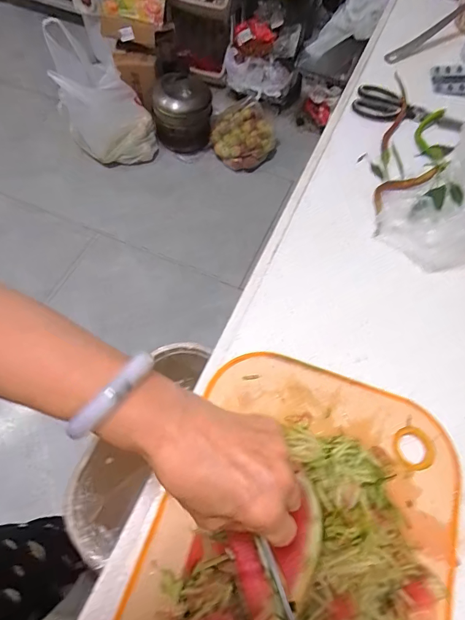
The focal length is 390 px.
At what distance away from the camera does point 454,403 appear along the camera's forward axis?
43.5cm

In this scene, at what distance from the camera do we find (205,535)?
35.2 cm

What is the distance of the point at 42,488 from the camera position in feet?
3.533

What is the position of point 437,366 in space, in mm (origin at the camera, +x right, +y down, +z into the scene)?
(240, 66, 453)

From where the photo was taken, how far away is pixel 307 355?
0.456 meters

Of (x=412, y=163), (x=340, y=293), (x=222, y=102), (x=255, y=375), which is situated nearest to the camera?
(x=255, y=375)

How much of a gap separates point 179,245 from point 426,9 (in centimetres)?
95.3

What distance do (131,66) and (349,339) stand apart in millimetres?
1657

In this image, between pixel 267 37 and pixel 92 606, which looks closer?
pixel 92 606

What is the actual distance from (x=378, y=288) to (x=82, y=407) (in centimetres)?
40.3

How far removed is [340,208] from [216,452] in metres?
0.439

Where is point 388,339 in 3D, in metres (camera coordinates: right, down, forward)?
(0.188, 0.035, 0.468)

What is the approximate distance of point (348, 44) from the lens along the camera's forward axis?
147.4 cm

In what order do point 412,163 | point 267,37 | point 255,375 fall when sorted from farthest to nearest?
1. point 267,37
2. point 412,163
3. point 255,375

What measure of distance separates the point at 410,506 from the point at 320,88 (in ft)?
5.662

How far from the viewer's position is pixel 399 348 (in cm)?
46.2

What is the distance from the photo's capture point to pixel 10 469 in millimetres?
1107

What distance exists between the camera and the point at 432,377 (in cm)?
44.6

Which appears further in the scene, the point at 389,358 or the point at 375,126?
the point at 375,126

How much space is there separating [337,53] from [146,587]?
5.814 feet

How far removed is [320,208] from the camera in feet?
1.865

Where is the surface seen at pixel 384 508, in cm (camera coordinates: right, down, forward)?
(14.5, 18.8, 36.8)

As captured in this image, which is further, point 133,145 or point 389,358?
point 133,145
